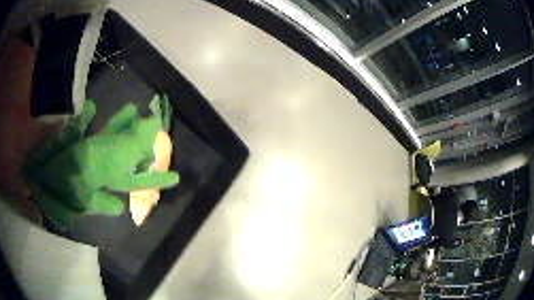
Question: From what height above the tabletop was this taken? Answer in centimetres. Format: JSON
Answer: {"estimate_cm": 34.5}

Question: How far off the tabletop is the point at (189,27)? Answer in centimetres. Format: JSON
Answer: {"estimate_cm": 0.0}

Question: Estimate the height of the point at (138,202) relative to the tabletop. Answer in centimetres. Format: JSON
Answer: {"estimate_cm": 5.1}

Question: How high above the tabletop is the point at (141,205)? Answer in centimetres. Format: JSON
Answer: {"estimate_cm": 4.9}

